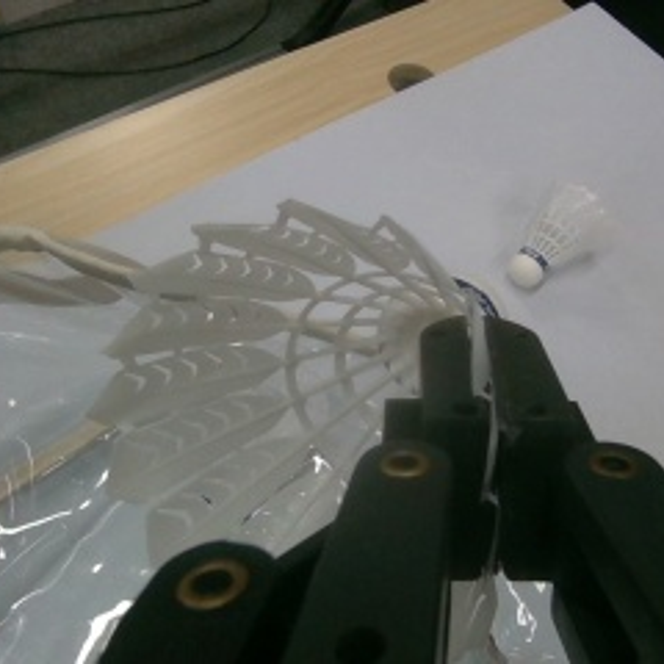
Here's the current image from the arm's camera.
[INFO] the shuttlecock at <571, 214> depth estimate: 43 cm.
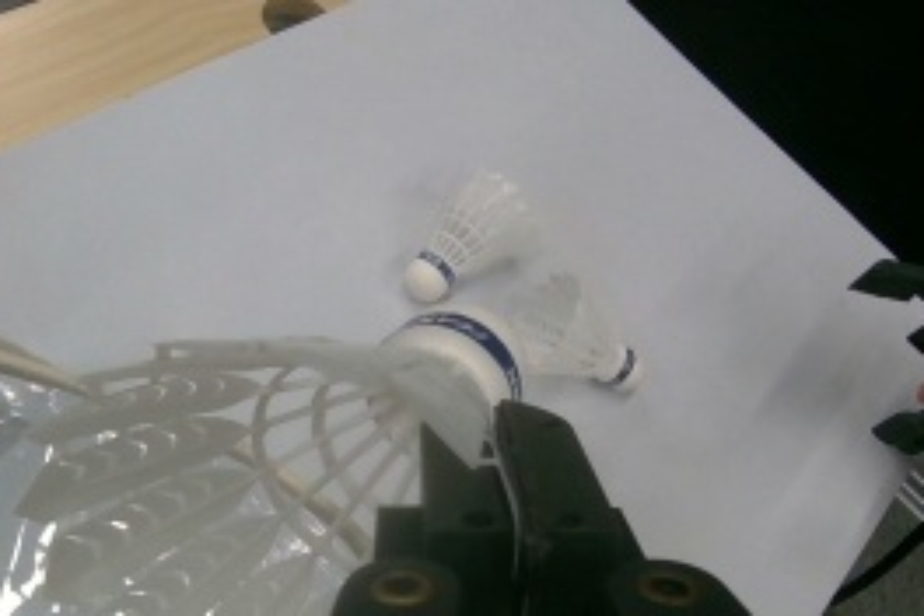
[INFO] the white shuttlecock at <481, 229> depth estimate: 43 cm.
